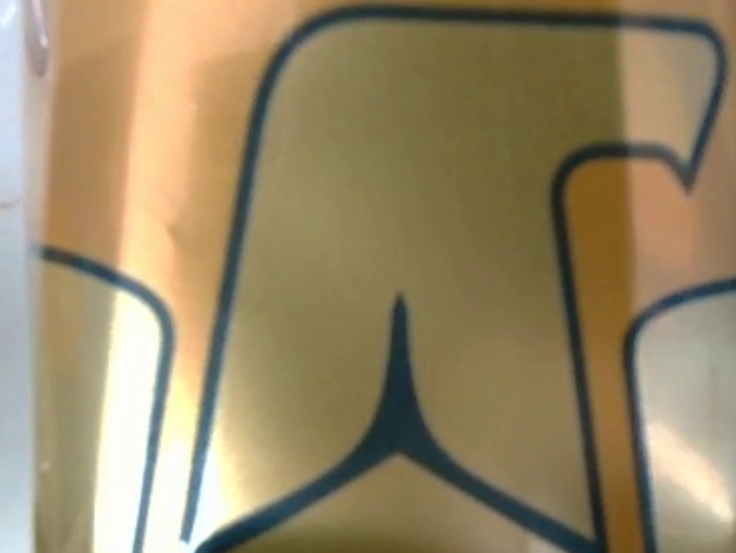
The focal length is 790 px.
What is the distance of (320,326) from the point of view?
2.34 inches

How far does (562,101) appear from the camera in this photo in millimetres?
60

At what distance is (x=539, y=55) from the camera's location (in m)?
0.060

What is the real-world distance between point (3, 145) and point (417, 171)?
256 mm

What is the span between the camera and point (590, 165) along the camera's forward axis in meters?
0.060

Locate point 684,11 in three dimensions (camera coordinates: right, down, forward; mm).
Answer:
(25, -21, 61)

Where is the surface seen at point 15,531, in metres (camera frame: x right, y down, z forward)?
(-0.110, 0.081, 0.258)

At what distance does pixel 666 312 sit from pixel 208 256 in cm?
3.5

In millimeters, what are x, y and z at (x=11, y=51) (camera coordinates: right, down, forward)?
(-120, -76, 285)

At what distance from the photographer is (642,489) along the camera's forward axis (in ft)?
0.189

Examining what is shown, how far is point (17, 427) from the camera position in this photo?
0.263 m

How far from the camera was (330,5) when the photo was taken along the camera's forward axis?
0.198 ft

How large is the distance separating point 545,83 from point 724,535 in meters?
0.038

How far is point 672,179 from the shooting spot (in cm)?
6.0

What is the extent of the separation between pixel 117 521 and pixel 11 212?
9.46 inches

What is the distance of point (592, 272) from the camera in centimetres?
5.9

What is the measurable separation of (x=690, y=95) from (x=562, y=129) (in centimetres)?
1.1
